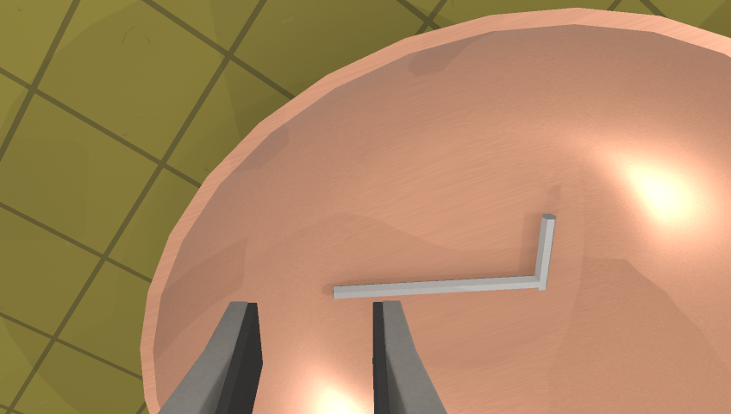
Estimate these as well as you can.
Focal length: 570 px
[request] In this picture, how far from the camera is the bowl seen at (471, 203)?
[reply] Depth: 18.1 cm.
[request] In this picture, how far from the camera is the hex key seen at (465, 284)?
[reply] Depth: 18.8 cm.
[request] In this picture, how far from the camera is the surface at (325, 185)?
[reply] Depth: 16.5 cm.
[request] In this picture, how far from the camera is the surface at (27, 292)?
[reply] Depth: 19.1 cm.
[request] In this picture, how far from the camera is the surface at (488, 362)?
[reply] Depth: 21.0 cm.
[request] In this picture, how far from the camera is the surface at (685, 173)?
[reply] Depth: 16.3 cm.
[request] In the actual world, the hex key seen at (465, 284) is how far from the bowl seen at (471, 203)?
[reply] That's roughly 2.8 cm.
